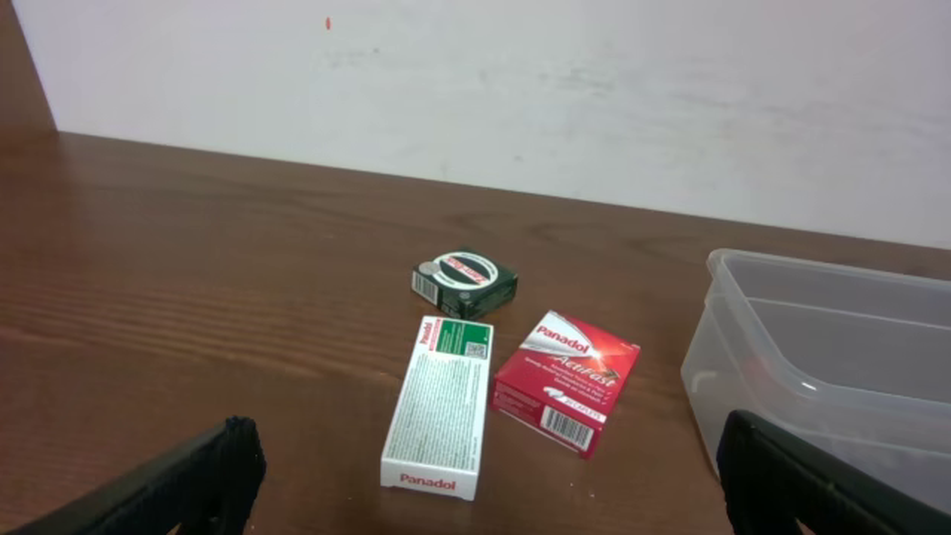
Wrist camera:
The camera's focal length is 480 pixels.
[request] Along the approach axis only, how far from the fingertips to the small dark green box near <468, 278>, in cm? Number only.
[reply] 27.4
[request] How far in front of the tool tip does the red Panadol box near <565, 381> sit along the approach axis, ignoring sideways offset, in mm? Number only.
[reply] 168
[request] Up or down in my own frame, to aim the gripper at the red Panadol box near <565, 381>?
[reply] down
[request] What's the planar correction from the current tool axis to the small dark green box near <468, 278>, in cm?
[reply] left: 0.9; down: 10.5
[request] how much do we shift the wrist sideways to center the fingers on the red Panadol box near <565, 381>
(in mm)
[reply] right: 54
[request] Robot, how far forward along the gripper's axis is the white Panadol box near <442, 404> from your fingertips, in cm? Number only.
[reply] 14.4
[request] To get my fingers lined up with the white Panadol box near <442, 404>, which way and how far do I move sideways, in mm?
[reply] left: 21
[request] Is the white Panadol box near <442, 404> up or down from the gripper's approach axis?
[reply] down
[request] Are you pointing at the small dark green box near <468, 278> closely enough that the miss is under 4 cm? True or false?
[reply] false
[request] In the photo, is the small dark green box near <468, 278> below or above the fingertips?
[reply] above
